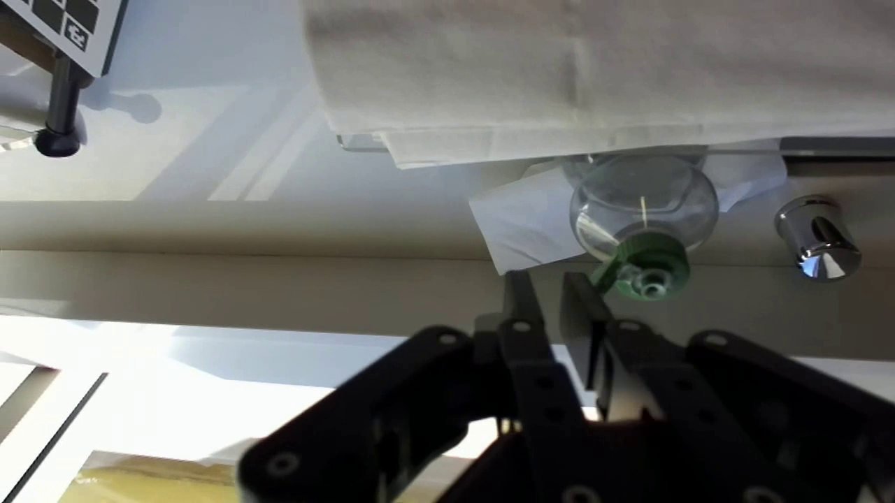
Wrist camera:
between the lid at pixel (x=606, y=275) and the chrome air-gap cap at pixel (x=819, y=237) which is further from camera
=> chrome air-gap cap
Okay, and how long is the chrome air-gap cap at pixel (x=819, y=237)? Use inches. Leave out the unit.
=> 3
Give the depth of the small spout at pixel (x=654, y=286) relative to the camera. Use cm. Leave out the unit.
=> 21
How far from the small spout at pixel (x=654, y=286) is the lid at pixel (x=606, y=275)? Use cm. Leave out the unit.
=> 2
